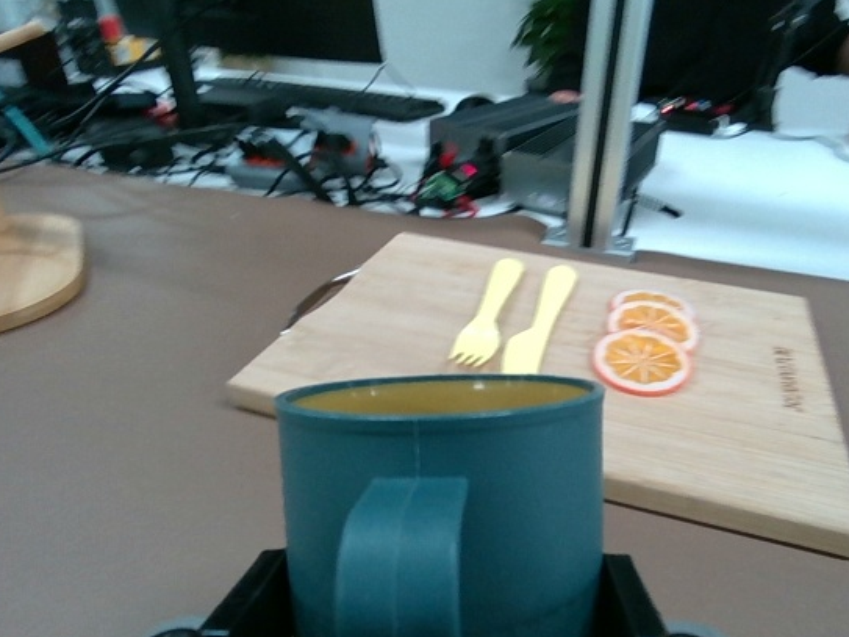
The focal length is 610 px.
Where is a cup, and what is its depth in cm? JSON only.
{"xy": [443, 493], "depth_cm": 10.6}
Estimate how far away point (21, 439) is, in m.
0.315
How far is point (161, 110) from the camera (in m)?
0.871
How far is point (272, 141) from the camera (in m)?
0.660
